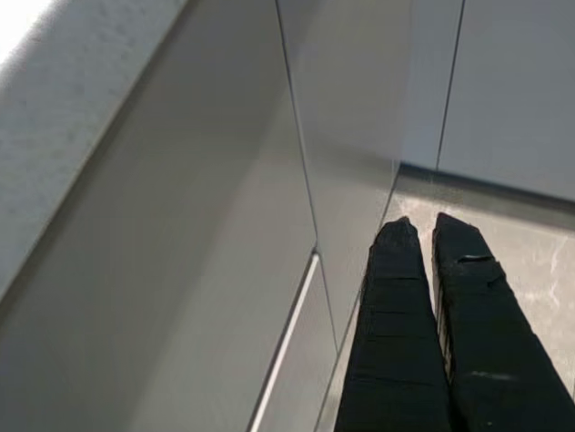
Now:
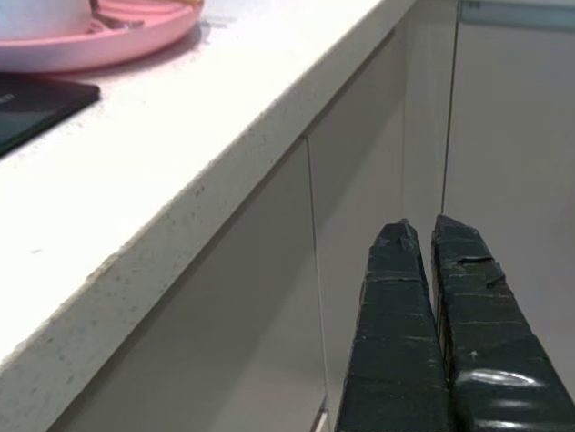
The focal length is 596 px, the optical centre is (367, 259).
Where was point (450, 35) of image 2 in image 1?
out of view
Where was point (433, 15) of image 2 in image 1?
out of view
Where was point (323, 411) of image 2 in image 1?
[310, 256]
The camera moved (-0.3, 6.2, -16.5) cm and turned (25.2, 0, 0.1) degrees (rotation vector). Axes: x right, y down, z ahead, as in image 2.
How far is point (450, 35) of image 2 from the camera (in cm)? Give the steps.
In image 1: out of view, so can't triangulate
Depth by eye ≈ 75.4 cm
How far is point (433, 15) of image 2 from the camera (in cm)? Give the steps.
In image 1: out of view, so can't triangulate
Depth by eye ≈ 74.5 cm
